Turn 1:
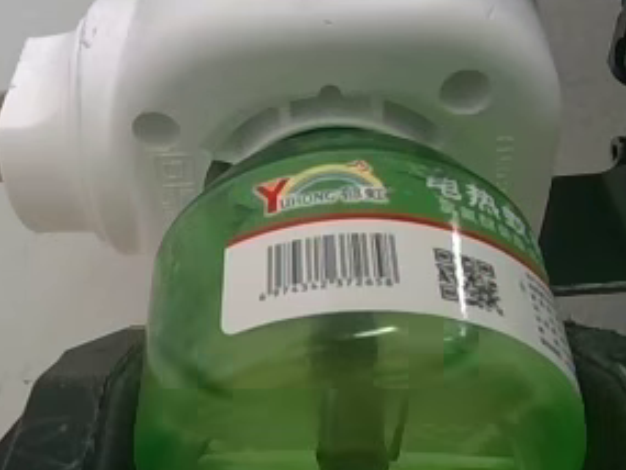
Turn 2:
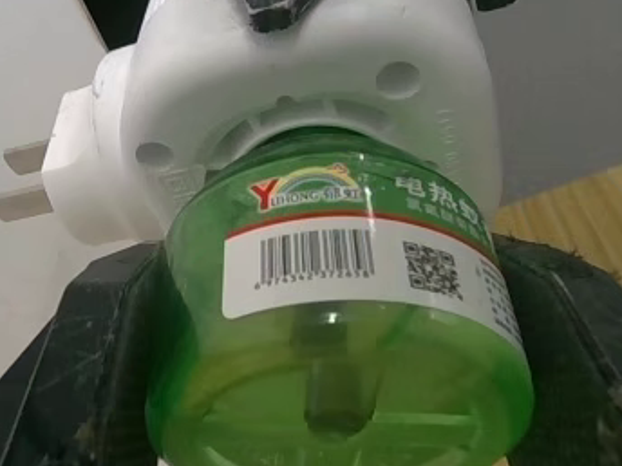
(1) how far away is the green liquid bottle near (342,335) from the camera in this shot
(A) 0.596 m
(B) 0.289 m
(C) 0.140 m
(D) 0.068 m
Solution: (D) 0.068 m
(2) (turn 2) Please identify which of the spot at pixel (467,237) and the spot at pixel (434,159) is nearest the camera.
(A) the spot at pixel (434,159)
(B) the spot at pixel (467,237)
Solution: (B) the spot at pixel (467,237)
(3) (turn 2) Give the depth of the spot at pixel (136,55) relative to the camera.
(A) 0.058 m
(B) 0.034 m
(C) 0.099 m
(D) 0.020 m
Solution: (C) 0.099 m
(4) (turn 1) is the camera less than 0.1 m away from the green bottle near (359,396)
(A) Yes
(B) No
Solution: (A) Yes
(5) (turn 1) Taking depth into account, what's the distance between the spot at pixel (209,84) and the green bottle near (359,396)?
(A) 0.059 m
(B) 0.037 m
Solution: (B) 0.037 m
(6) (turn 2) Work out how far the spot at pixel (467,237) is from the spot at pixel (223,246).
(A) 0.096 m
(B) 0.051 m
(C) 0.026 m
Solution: (C) 0.026 m
